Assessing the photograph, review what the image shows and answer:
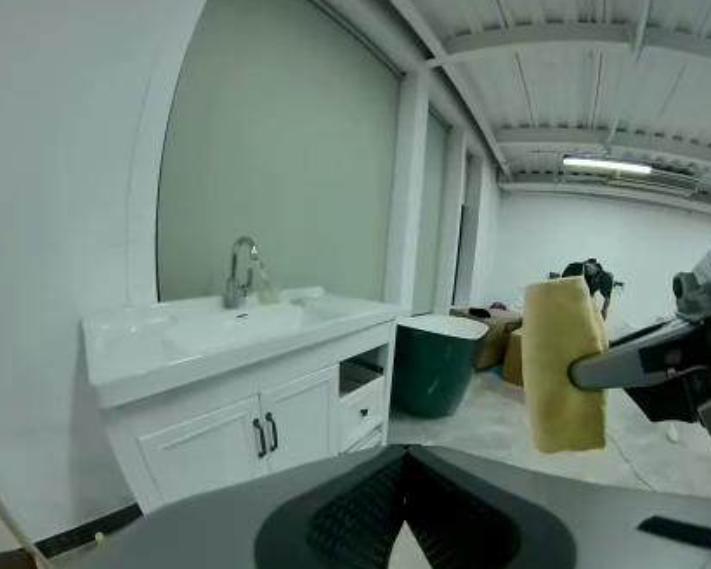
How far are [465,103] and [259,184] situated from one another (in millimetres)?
2803

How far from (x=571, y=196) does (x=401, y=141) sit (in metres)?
4.10

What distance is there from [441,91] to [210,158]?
2.29m

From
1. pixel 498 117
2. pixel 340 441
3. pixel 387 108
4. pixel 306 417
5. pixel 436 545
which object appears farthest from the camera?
pixel 498 117

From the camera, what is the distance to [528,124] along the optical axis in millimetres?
2897

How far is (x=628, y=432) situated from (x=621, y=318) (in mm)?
3669

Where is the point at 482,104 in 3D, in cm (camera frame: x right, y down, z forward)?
(147.0, -227.6, 269.9)

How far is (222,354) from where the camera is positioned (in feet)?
1.70

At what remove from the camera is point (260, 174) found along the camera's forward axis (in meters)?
1.24

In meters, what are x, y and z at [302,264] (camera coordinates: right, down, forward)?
(-0.298, -0.114, 1.493)

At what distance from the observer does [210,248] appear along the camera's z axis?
3.598 ft

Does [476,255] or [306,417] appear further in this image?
[476,255]

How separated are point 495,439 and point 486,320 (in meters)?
1.20

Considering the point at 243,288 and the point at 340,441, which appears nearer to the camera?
the point at 340,441

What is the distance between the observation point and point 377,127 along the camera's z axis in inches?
73.68

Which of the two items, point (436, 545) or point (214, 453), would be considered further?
point (214, 453)

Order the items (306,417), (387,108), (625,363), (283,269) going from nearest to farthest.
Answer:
(625,363) → (306,417) → (283,269) → (387,108)

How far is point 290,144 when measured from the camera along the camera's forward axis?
1.34 meters

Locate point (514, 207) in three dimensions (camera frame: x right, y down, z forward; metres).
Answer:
(3.061, -1.607, 4.520)

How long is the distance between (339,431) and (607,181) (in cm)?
550.7

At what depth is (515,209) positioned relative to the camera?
4.50m

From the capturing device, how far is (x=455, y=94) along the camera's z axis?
2.46m

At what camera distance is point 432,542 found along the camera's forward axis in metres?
0.07
